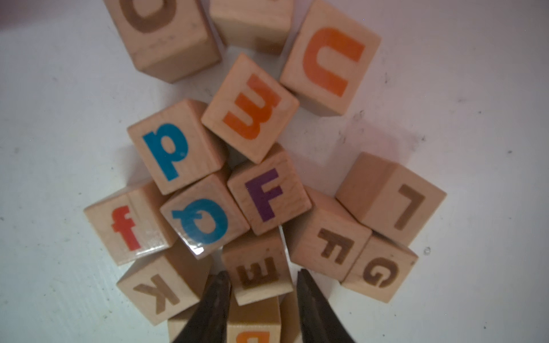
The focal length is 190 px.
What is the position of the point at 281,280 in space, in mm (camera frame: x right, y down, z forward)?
(7, 49, 92)

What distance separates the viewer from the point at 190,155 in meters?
0.080

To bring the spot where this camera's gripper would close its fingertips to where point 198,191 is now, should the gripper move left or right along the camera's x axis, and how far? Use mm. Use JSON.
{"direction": "left", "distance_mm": 30}

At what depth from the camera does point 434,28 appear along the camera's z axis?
0.099 m

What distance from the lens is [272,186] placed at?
8.5cm

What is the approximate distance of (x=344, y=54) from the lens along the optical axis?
0.239 feet

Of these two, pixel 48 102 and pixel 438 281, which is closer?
pixel 48 102

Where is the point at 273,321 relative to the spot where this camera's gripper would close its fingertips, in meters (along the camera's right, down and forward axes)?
(0.003, 0.026, 0.010)

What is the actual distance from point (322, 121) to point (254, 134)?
48mm

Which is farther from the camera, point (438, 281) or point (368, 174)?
point (438, 281)

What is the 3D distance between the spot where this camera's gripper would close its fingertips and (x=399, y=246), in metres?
0.068

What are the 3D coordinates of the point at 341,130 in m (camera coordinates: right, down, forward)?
(0.043, -0.022, 0.109)

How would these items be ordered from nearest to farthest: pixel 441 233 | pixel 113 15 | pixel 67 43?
1. pixel 113 15
2. pixel 67 43
3. pixel 441 233

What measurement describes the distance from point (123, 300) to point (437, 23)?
24.4 cm

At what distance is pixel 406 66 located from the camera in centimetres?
10.2

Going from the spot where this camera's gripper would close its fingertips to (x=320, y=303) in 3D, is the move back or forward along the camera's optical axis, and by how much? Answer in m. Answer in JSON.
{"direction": "back", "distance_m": 0.023}

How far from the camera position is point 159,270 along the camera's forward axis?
0.303ft

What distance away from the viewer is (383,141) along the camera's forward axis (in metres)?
0.111

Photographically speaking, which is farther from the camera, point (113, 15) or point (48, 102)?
point (48, 102)

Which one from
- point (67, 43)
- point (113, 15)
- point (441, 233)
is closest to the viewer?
point (113, 15)

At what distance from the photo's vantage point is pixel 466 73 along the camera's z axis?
104mm

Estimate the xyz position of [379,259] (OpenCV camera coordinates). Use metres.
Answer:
(0.056, 0.041, 0.095)

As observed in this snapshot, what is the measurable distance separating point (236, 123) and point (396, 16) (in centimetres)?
9.7

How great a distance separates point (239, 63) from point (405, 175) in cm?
8.3

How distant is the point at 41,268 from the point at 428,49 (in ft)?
0.853

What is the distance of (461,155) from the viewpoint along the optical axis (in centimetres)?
11.5

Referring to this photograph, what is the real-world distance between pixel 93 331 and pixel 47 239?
0.234 feet
